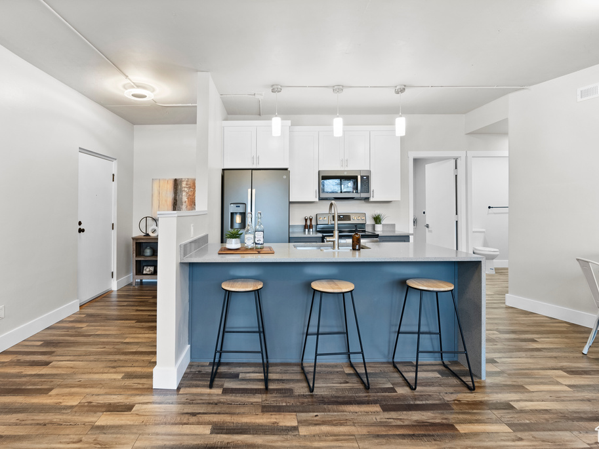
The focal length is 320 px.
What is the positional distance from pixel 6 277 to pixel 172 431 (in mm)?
2301

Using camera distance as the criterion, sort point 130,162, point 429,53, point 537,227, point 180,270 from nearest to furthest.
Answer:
1. point 180,270
2. point 429,53
3. point 537,227
4. point 130,162

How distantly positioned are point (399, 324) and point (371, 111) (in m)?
3.39

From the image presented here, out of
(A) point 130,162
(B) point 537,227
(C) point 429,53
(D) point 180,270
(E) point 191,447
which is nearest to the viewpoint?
(E) point 191,447

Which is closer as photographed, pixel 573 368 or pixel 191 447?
pixel 191 447

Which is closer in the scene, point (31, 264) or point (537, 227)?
point (31, 264)

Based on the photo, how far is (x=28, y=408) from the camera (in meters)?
1.91

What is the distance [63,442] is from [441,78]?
14.4 ft

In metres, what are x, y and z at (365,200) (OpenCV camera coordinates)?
(1.00, -0.36, 4.99)

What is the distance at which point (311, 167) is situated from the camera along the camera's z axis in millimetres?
4654

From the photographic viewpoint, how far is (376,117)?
197 inches

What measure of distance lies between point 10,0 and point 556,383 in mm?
4608

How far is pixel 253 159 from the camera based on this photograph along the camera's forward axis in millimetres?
4355

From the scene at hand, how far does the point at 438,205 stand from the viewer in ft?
18.5

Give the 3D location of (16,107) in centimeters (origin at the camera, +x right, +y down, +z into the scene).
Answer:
(-262, -109, 290)

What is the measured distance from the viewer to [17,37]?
261 centimetres

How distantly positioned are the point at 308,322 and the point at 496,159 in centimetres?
596

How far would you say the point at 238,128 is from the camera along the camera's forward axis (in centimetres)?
435

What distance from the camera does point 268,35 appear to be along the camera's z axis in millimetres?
2687

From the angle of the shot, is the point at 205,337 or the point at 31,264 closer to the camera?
the point at 205,337

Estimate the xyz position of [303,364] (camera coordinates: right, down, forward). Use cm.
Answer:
(3, 110, 255)

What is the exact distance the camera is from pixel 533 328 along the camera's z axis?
3.43 meters

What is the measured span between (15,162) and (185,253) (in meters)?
2.02
